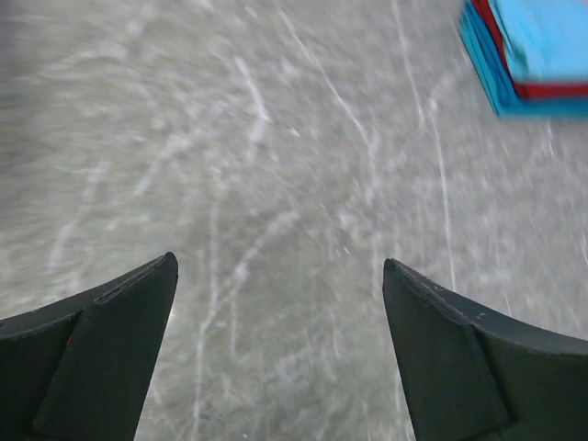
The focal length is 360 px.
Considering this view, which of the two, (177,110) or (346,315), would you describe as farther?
(177,110)

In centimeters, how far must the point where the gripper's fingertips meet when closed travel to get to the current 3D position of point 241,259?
22.6

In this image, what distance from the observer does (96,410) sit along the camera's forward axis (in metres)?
0.090

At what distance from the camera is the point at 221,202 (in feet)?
1.265

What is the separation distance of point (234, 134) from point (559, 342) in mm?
391

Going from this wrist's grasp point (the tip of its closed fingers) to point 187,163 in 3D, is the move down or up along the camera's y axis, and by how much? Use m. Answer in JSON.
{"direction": "up", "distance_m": 0.083}

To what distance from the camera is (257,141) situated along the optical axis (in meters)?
0.425

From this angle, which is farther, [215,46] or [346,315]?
[215,46]

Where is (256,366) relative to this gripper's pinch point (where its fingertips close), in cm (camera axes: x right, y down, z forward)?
(-2.8, 11.8, 18.9)

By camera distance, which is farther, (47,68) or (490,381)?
(47,68)

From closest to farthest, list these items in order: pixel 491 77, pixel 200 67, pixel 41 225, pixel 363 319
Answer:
pixel 41 225
pixel 363 319
pixel 200 67
pixel 491 77

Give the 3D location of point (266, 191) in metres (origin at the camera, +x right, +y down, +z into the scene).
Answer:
(-0.029, -0.035, 0.405)

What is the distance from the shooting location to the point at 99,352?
92 millimetres

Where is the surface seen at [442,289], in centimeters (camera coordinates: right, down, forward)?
(4.4, 2.0, 10.6)

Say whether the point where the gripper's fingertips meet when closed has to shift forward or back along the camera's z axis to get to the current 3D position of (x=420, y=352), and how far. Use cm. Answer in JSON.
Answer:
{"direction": "back", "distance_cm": 4.3}

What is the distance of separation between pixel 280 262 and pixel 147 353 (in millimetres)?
262

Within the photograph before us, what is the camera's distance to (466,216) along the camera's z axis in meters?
0.471

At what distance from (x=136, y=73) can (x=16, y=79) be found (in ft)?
0.386

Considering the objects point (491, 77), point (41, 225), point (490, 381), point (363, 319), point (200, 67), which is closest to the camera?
point (490, 381)

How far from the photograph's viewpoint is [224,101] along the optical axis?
1.416 ft

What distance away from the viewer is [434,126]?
0.513 m

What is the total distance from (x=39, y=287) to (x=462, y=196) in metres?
0.490

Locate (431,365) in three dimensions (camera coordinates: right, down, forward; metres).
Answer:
(0.038, 0.039, 0.097)

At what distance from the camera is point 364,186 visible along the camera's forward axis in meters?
0.444

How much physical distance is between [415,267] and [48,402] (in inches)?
15.77

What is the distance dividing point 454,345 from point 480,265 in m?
0.417

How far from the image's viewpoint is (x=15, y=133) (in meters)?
0.351
